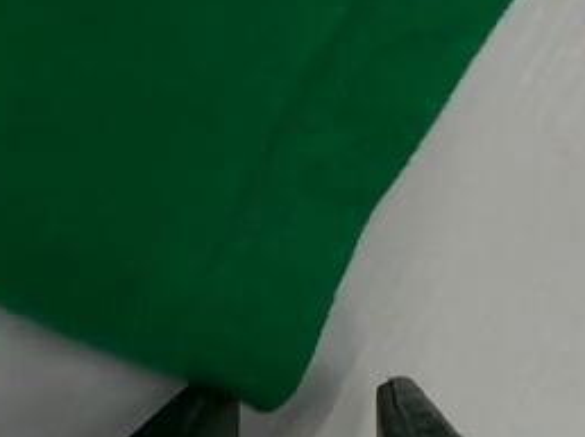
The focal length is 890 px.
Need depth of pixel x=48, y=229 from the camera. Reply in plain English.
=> Pixel x=48, y=229 is at a depth of 13.0 centimeters.
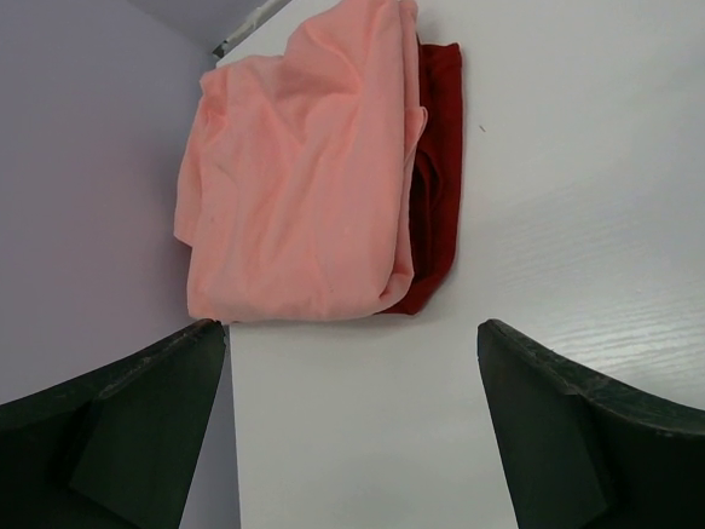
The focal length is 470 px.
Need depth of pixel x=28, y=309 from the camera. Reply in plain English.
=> Pixel x=28, y=309 is at a depth of 36.0 centimeters.
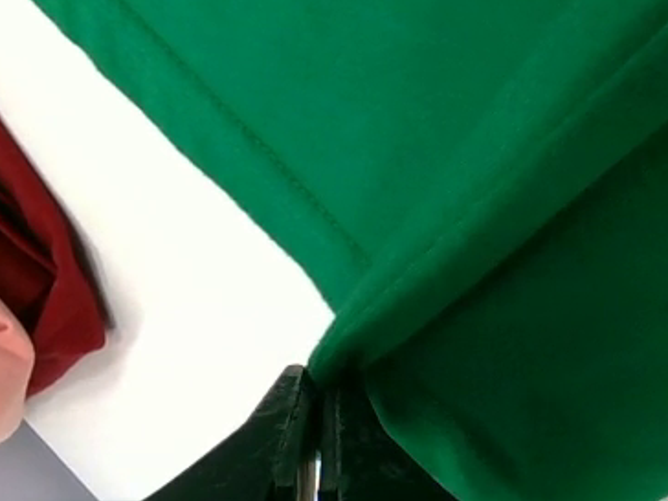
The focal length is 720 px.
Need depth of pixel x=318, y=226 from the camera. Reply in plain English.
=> Pixel x=318, y=226 is at a depth of 15.1 centimeters.
